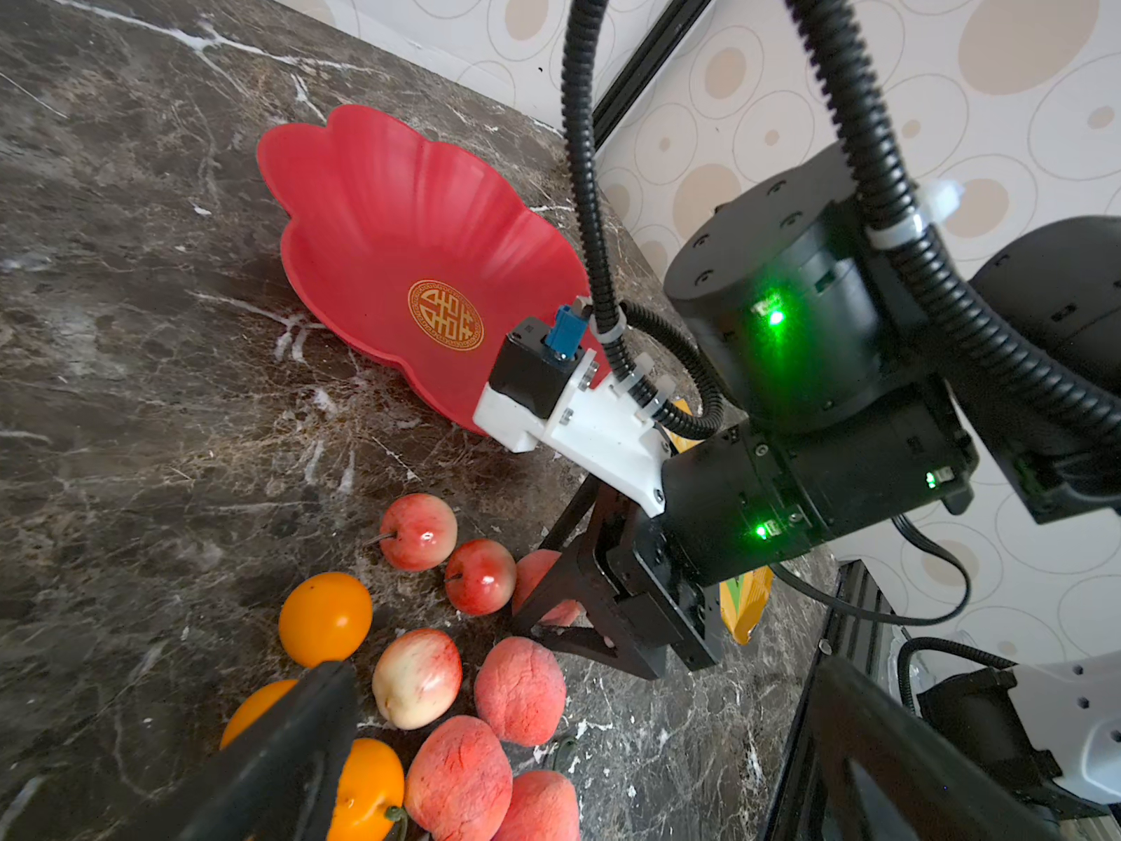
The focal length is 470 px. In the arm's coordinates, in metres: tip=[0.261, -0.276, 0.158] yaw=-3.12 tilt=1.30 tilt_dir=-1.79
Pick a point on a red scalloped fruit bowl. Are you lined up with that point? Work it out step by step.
Red scalloped fruit bowl: at (386, 220)
Where the gripper would land if lowered straight down: (326, 780)
Offset right in the picture: about -0.071 m, after correcting for the viewing angle (in raw pixels, the point is right of the landing spot)
Offset up in the picture: about 0.306 m
Picture right, in the arm's axes = (cos(yaw), sin(yaw)) = (cos(-3.12), sin(-3.12)) = (-1.000, -0.022)
Picture up, in the arm's axes = (-sin(yaw), cos(yaw)) = (0.022, -1.000)
Move = offset right * picture right + offset up * picture up = -0.071 * (-1.000, -0.022) + 0.306 * (0.022, -1.000) = (0.078, -0.304) m
Goal = tip + move = (0.261, -0.276) + (0.078, -0.304) = (0.339, -0.580) m
Distance to move = sqrt(0.078^2 + (-0.304)^2) = 0.314 m
Lined up (within 0.02 m)? 0.314 >= 0.02, so no
